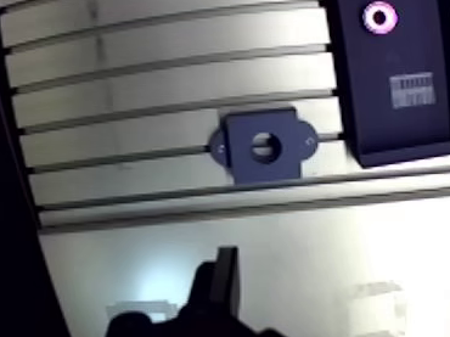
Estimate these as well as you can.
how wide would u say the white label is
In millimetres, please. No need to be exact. 36 millimetres
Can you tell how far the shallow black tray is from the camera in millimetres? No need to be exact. 513 millimetres
